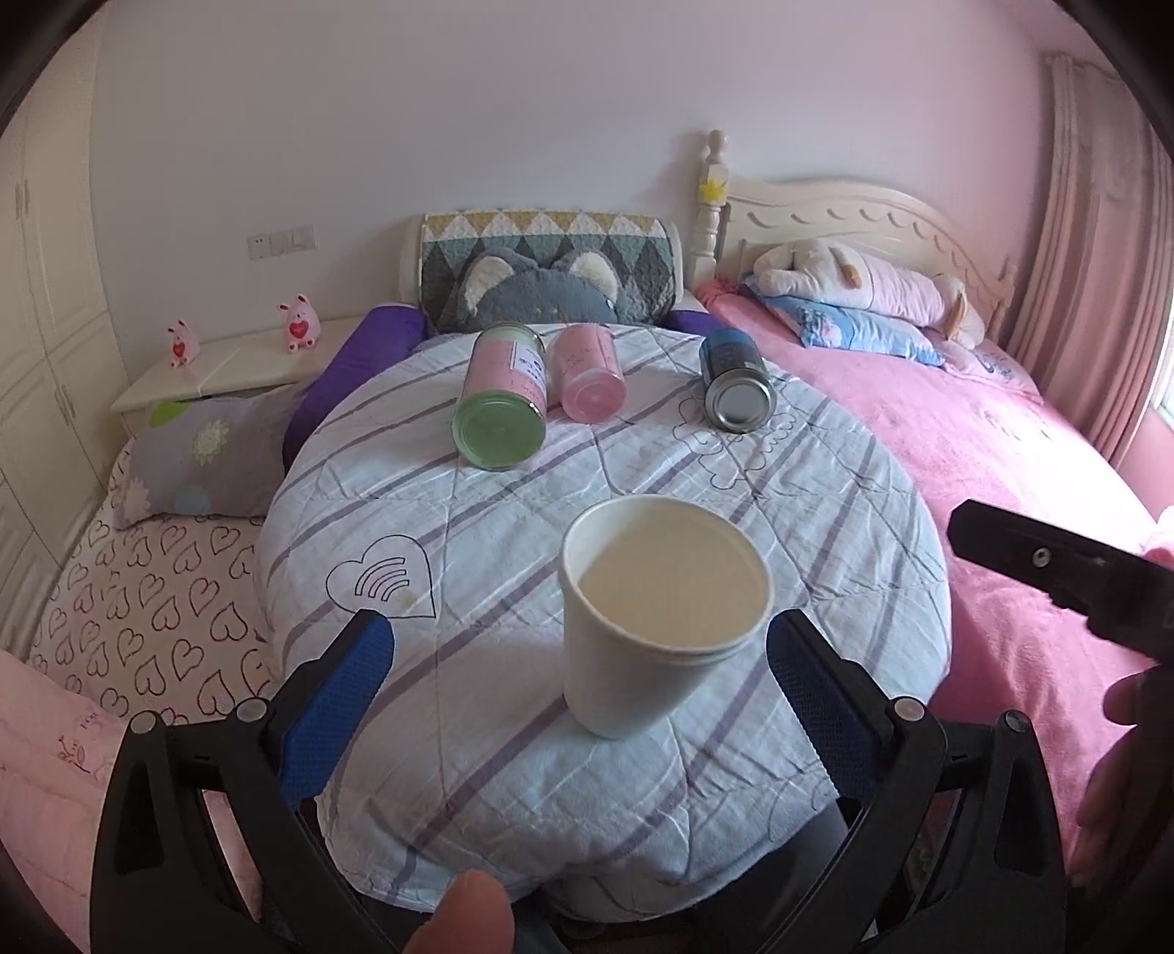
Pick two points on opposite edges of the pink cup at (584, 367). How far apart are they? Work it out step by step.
Real size: about 9.0 cm
Edge pixels: (572, 325), (600, 423)
Size in the image = sqrt((600 - 572)^2 + (423 - 325)^2) = 102 px
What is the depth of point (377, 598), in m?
0.23
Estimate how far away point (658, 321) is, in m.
1.11
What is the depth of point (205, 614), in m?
0.62
